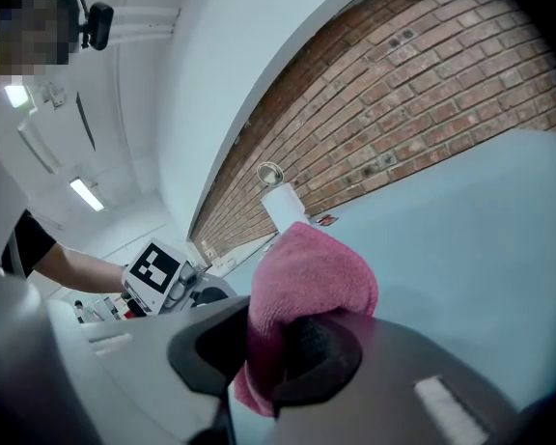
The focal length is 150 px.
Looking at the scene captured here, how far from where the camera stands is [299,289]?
79mm

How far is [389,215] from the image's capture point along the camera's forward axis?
1.012 ft

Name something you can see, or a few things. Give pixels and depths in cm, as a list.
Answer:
- pink cloth (309, 271): 8.4 cm

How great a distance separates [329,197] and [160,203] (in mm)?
4476

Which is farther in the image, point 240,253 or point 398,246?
point 240,253

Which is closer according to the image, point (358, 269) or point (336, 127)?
point (358, 269)

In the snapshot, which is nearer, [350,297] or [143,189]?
[350,297]

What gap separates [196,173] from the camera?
4.035 ft

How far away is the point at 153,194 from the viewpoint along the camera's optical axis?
3.325m

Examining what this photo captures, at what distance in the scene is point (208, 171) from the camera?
1.074m

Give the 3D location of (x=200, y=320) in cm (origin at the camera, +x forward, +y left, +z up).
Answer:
(5.7, 3.7, -4.8)

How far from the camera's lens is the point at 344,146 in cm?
54.7

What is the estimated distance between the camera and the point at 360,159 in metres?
0.531

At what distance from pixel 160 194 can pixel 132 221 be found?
1122 mm

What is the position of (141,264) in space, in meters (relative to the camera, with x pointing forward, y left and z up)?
(0.134, 0.168, -0.053)

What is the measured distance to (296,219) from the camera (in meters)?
0.611

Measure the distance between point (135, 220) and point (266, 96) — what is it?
4507mm

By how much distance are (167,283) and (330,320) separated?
0.192 meters
